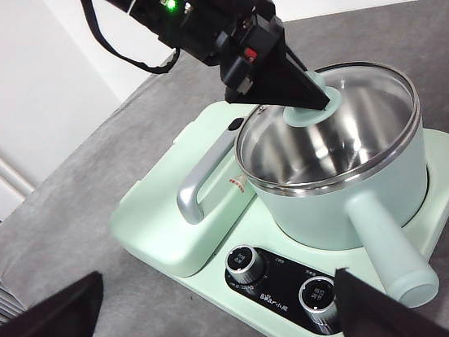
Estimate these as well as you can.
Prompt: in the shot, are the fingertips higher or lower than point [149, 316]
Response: Higher.

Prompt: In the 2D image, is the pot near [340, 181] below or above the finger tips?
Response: Above.

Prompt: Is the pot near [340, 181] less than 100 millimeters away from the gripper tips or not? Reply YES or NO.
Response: NO.

